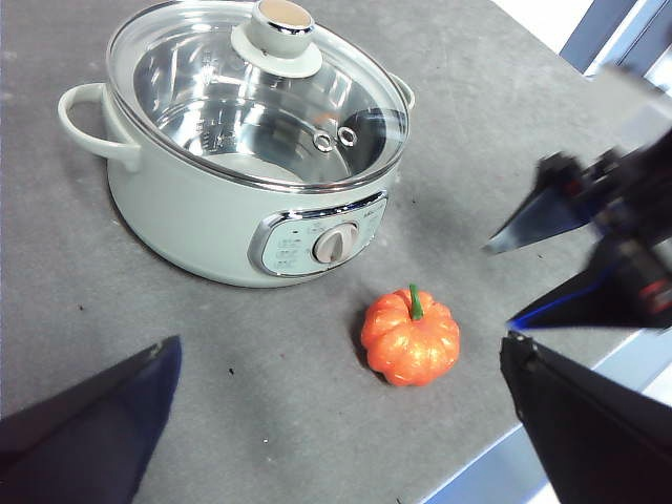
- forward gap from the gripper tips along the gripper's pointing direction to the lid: 38.7 cm
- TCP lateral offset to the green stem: 6.1 cm to the right
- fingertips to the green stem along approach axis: 24.2 cm
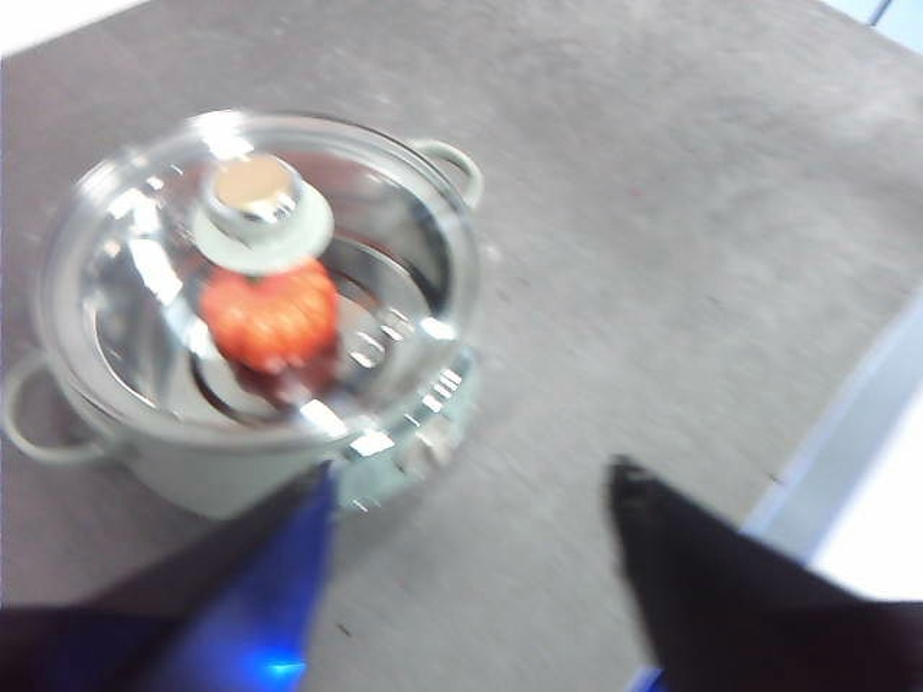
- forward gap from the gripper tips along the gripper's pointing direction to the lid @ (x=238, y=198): 21.6 cm
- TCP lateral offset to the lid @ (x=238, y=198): 11.6 cm to the left
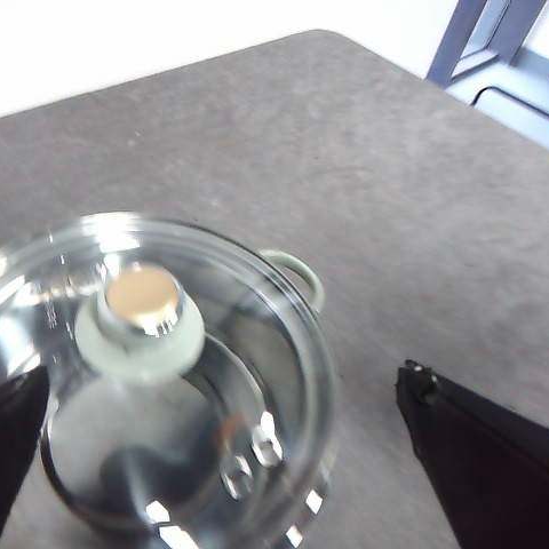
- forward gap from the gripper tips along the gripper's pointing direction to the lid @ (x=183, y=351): 14.5 cm
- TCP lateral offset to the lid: 2.4 cm to the left
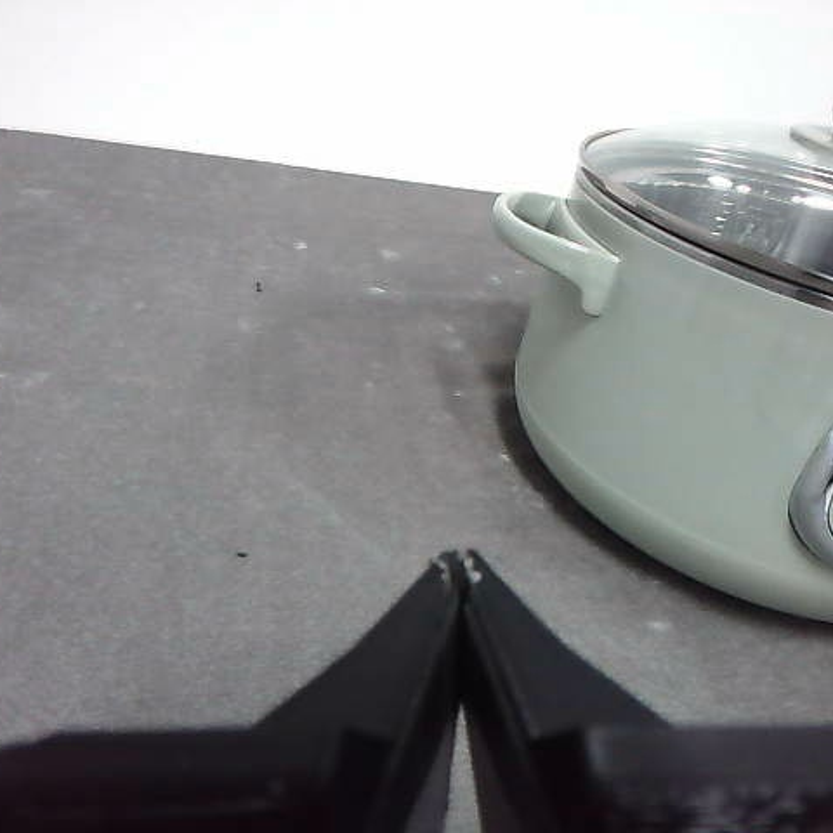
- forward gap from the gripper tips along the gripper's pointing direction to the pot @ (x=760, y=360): 13.9 cm
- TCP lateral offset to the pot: 10.1 cm to the right
